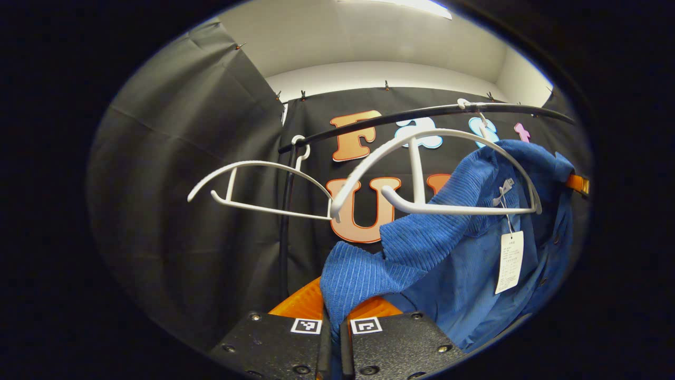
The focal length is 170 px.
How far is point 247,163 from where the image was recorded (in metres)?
0.229

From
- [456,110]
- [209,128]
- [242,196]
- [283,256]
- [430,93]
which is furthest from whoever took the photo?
[430,93]

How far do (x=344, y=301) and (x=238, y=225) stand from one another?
0.628 m

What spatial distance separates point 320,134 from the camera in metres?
0.322

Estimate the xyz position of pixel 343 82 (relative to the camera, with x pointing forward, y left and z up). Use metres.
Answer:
(1.429, -0.068, 1.331)

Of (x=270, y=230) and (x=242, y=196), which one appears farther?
(x=270, y=230)

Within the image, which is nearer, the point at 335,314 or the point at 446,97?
the point at 335,314

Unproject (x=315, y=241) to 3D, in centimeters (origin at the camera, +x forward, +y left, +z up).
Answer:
(75.0, 10.3, -25.9)

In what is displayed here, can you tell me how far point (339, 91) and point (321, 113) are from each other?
23.4 cm

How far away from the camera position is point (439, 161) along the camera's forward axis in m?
0.623

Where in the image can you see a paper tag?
(509, 261)

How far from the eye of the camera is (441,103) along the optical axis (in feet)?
2.261

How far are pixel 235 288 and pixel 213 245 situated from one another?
0.740 feet

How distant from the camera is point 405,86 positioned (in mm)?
803

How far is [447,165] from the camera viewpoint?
1.991 feet

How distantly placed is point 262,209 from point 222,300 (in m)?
0.508

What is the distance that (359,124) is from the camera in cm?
27.1

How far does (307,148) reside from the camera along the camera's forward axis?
14.76 inches
